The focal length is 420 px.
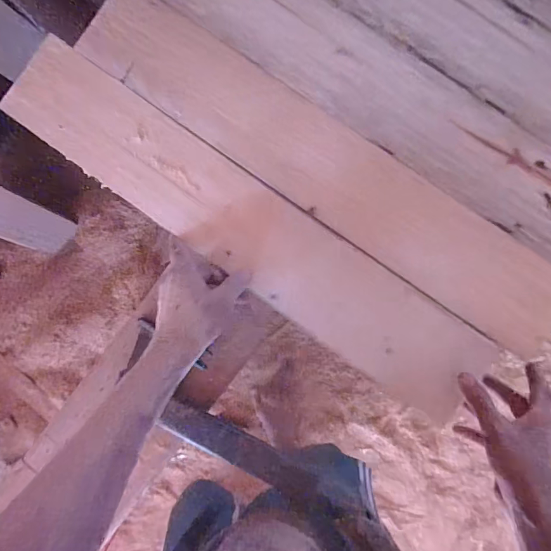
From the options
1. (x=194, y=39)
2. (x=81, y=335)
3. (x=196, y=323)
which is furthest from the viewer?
(x=81, y=335)

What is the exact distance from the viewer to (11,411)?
1.08 m

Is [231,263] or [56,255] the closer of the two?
[231,263]

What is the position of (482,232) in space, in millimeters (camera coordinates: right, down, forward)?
(237, -49, 486)

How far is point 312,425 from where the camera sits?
120.5 centimetres

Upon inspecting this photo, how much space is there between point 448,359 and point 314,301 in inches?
6.68

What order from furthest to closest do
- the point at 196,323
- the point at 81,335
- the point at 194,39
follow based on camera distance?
the point at 81,335
the point at 194,39
the point at 196,323

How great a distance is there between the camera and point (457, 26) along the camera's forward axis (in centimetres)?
47.6

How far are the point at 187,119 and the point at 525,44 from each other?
1.282ft

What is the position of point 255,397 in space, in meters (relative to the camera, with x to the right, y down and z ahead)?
(-0.059, 0.359, 1.216)

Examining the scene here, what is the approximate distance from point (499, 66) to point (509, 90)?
2.9 centimetres

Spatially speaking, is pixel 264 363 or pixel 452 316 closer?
pixel 452 316

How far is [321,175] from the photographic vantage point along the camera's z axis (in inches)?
19.35

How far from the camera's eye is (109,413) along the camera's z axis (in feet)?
1.09

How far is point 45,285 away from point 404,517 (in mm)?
1199

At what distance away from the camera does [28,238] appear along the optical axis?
1088 mm

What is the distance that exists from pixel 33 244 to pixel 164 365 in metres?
0.93

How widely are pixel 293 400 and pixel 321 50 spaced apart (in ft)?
3.13

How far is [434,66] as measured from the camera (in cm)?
47.9

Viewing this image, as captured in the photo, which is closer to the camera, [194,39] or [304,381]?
[194,39]

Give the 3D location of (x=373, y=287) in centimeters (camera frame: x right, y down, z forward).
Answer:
(11.5, 1.4, 49.5)

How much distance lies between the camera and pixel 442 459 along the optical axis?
120.6 centimetres

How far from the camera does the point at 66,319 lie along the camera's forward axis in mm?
1116
